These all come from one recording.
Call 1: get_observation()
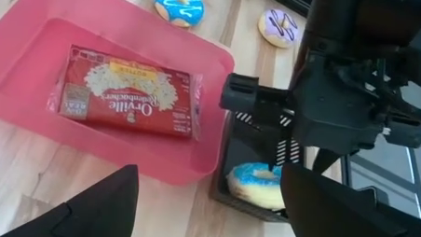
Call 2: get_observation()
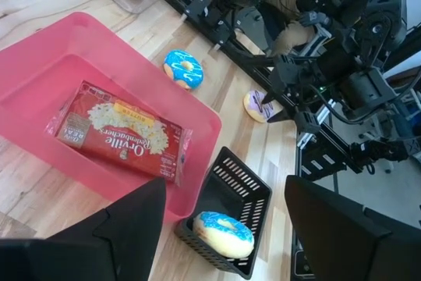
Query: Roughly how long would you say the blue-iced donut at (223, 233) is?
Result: It measures roughly 3.2 inches.
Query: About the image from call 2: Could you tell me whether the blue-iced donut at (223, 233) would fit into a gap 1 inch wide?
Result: no
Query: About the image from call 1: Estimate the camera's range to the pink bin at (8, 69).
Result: Estimated at 13.3 inches.
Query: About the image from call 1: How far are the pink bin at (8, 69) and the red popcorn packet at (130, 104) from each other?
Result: 5.6 inches
